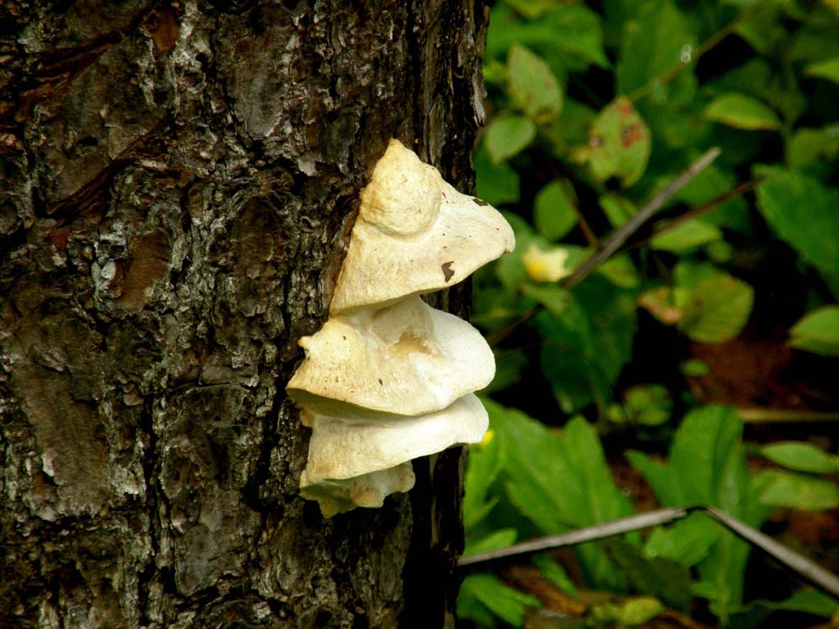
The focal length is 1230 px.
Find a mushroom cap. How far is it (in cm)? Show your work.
Position in the image: (391, 363)
Opposite edges: (293, 376), (490, 349)
Apparent span = √((490 - 293)² + (376 - 349)²) = 199 px
Physical span ≈ 8.9 cm
Distance = focal length · physical span / apparent span = 1230 · 8.9 / 199 = 55.0 cm
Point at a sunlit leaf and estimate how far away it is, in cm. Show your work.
Position in the image: (617, 144)
Opposite edges: (611, 177), (624, 97)
Apparent span = √((624 - 611)² + (177 - 97)²) = 81 px
Physical span ≈ 6.2 cm
Distance = focal length · physical span / apparent span = 1230 · 6.2 / 81 = 94.1 cm
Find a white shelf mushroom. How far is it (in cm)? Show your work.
Position in the image: (396, 340)
Opposite edges: (353, 507), (436, 172)
Apparent span = √((436 - 353)² + (507 - 172)²) = 345 px
Physical span ≈ 15.3 cm
Distance = focal length · physical span / apparent span = 1230 · 15.3 / 345 = 54.5 cm
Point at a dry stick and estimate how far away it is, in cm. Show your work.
Position in the image: (616, 238)
Opposite edges: (490, 345), (718, 149)
Apparent span = √((718 - 490)² + (345 - 149)²) = 301 px
Physical span ≈ 20.0 cm
Distance = focal length · physical span / apparent span = 1230 · 20.0 / 301 = 81.7 cm
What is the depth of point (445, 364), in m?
0.549
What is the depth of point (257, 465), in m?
0.572
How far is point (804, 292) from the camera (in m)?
1.133
